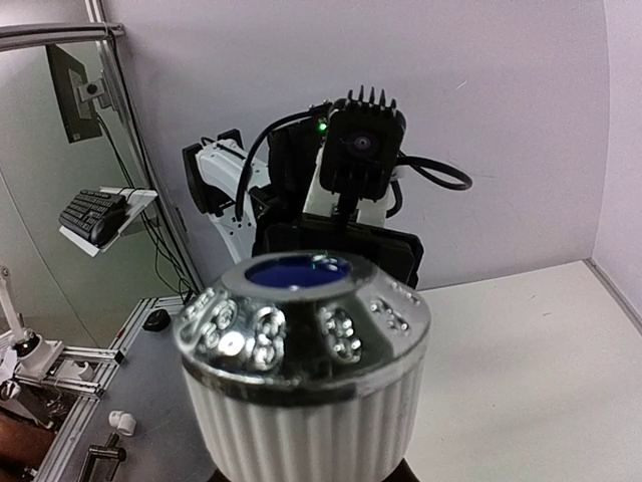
A string stretched from the surface at <15, 264> to the surface at <555, 346> would measure 236.2cm.
Seen from the camera, the surface at <555, 346> lies at a depth of 54.0cm.
Out of the surface at <53, 130> and the surface at <15, 264>, closest to the camera is the surface at <53, 130>.
The surface at <150, 438> appears at a camera distance of 56.3cm.
